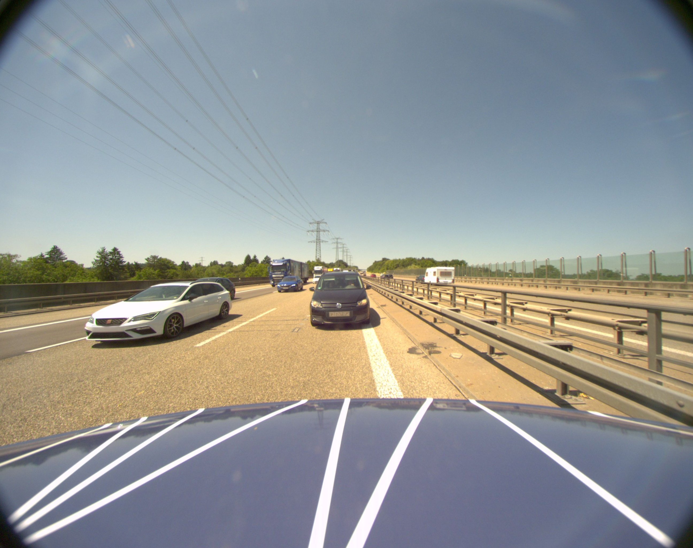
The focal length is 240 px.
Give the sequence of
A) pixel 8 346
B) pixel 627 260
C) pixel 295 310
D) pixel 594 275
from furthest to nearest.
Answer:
pixel 594 275, pixel 627 260, pixel 295 310, pixel 8 346

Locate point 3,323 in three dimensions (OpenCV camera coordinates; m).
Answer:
(-14.45, 1.95, 10.22)

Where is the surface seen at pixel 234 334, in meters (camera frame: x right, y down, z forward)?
(-3.31, 1.68, 7.08)

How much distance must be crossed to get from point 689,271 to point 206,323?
30.0m

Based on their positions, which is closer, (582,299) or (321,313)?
(321,313)

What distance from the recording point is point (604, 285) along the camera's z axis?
22.6 metres

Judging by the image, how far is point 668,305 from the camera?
47.8 ft

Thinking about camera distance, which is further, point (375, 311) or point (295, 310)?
point (295, 310)

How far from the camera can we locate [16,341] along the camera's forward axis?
22.9 ft

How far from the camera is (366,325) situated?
6.85m

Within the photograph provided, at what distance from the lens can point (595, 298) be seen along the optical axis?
60.3 ft

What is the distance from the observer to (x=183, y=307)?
677 centimetres

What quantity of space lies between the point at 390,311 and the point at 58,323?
13.2 metres

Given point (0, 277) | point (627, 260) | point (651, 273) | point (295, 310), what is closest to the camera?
point (295, 310)

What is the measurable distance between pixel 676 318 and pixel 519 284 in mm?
26561

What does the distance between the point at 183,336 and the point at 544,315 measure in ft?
31.7

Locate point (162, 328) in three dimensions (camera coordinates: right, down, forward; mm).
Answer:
(-4491, 1252, 5905)

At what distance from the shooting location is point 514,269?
115ft

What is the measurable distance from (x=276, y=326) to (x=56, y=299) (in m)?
14.1

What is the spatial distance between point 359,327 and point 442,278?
83.6ft

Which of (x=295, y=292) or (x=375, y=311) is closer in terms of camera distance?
(x=375, y=311)

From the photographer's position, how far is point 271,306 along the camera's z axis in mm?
13268

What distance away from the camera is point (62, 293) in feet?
46.9
